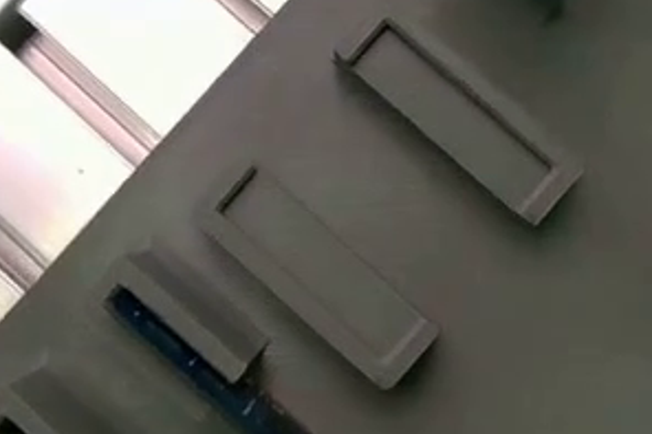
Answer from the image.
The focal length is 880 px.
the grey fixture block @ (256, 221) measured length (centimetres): 5
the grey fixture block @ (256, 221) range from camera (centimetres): 19
